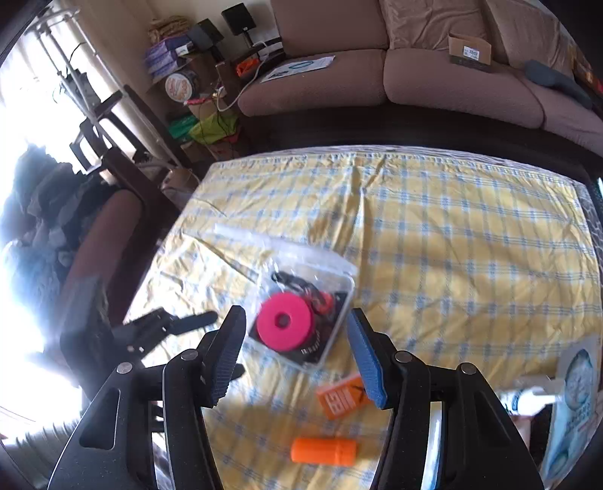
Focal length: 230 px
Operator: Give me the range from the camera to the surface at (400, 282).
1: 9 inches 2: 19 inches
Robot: 1
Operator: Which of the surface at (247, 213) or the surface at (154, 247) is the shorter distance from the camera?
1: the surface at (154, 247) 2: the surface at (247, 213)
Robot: 2
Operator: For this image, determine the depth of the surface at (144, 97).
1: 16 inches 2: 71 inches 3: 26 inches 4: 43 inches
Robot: 4
